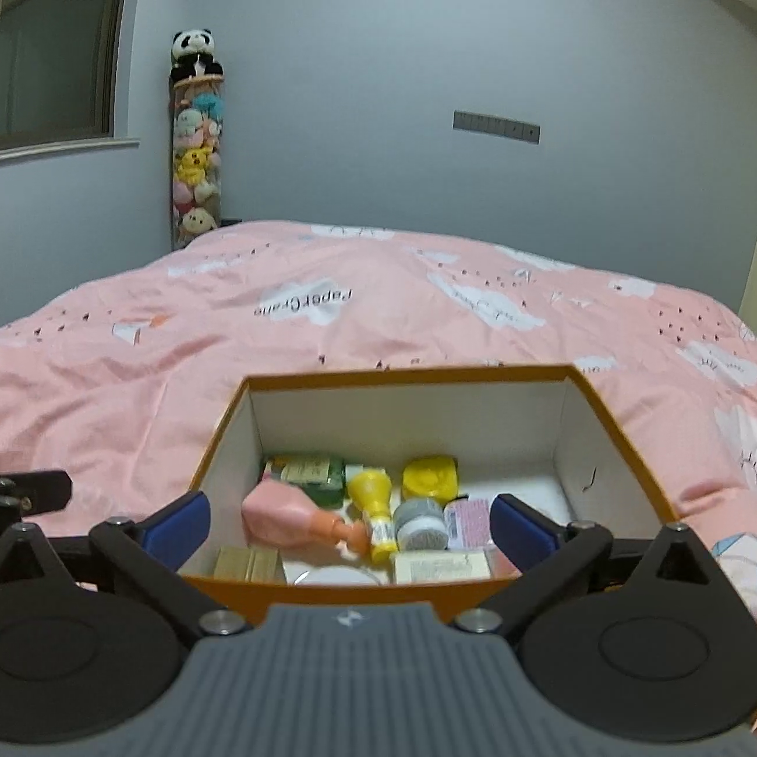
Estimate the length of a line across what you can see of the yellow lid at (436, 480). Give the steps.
True span ~ 5.2 cm
Opposite edges: (401, 480), (458, 480)
Span in the image = 458 - 401 = 57 px
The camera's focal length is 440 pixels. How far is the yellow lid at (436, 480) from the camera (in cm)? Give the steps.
Distance from the camera = focal length * true span / span in the image = 440 * 5.2 / 57 = 40.1 cm
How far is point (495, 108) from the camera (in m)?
1.677
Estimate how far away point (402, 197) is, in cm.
198.2
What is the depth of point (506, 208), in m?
1.906
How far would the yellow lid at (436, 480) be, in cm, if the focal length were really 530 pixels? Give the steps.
Distance from the camera = focal length * true span / span in the image = 530 * 5.2 / 57 = 48.4 cm
